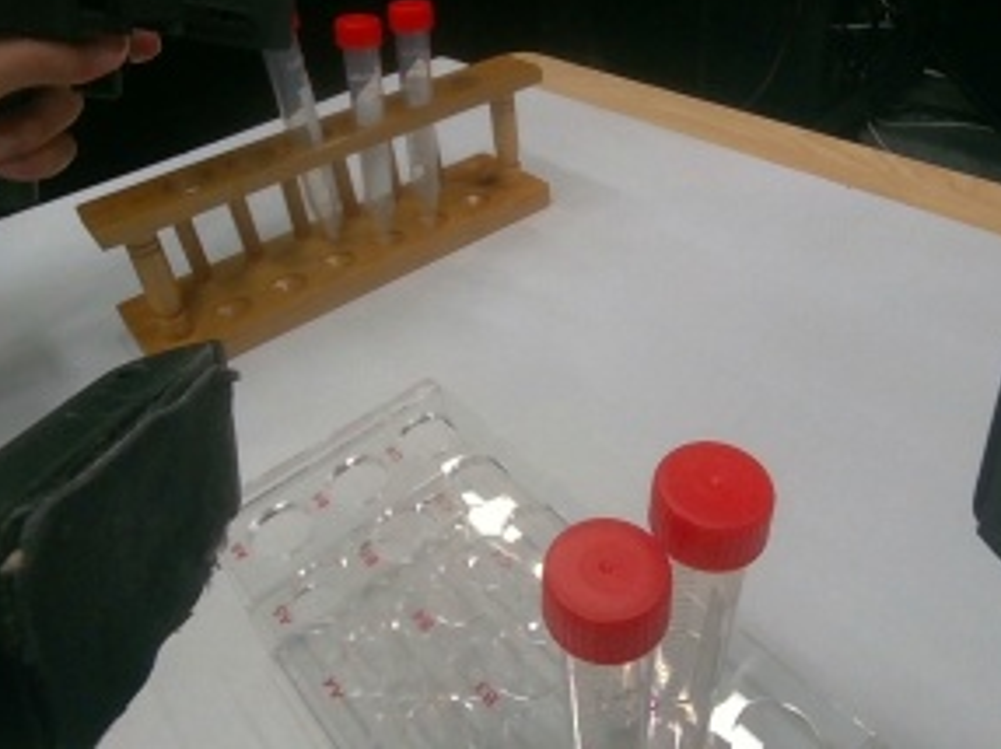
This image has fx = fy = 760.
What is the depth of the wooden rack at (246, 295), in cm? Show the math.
Physical span ≈ 21.9 cm
Edge pixels: (141, 284), (517, 151)
Span in the image = sqrt((517 - 141)^2 + (284 - 151)^2) = 399 px
Depth = focal length * physical span / span in the image = 760 * 21.9 / 399 = 41.7 cm
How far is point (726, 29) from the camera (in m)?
1.545
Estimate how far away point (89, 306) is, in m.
0.420
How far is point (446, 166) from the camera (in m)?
0.523
